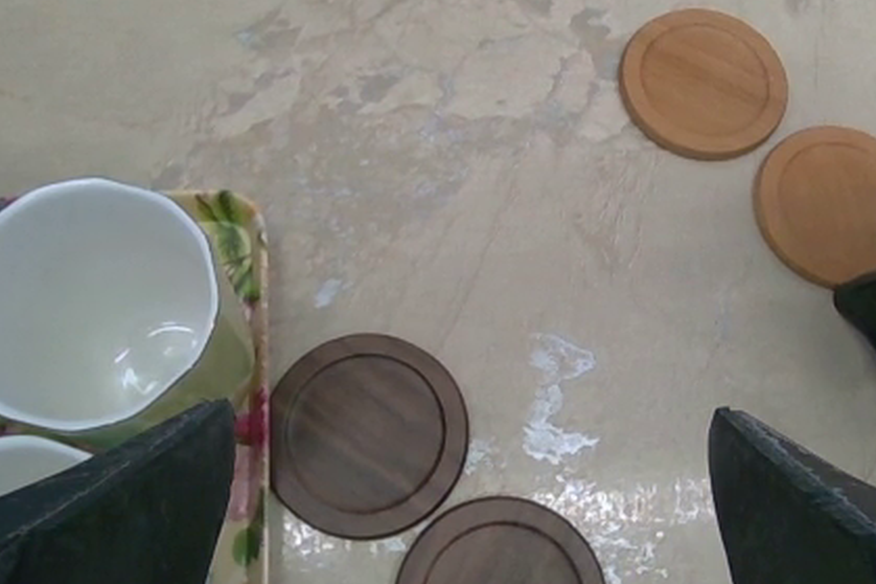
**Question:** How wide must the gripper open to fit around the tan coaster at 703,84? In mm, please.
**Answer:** Something like 90 millimeters.

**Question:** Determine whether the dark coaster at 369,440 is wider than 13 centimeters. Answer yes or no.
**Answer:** no

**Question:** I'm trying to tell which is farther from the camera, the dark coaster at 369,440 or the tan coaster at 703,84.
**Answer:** Probably the tan coaster.

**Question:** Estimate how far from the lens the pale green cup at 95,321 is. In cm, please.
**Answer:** Its depth is about 31.7 centimeters.

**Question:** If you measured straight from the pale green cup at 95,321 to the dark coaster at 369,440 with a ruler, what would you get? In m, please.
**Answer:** I'd say 0.120 meters.

